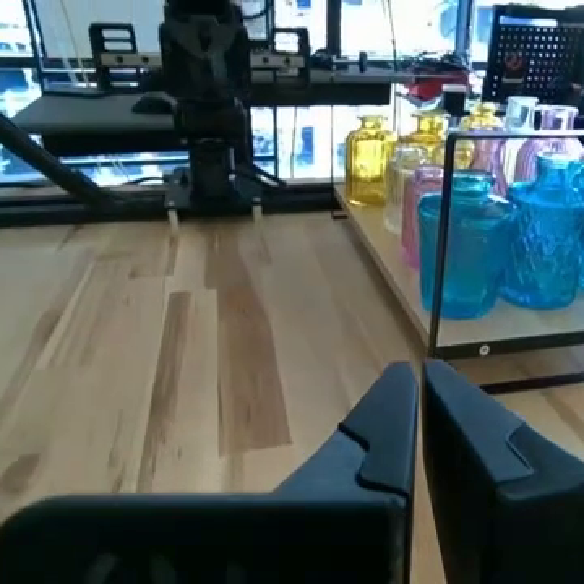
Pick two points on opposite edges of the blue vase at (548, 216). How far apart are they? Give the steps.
True span ~ 11.2 cm
Edges: (541, 309), (553, 155)
Span in pixels = sqrt((553 - 541)**2 + (309 - 155)**2) = 154 px
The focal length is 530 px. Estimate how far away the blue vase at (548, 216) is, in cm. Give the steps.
Depth = focal length * true span / span in pixels = 530 * 11.2 / 154 = 38.5 cm
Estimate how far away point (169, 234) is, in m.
0.65
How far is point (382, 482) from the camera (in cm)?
5.9
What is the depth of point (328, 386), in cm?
38.1
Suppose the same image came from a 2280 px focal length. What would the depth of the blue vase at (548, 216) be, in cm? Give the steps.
Depth = focal length * true span / span in pixels = 2280 * 11.2 / 154 = 165.8 cm
